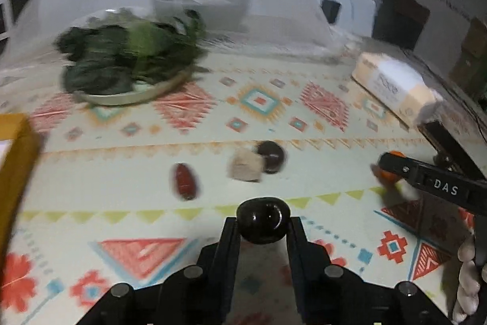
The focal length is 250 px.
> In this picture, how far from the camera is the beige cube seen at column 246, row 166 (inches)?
7.4 in
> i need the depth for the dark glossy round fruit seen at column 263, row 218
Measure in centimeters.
11.1 cm
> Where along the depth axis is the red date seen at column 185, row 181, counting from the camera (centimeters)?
18.0 cm
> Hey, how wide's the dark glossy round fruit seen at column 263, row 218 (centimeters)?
2.5 cm
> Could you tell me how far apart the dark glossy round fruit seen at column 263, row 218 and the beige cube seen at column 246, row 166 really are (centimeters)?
8.1 cm
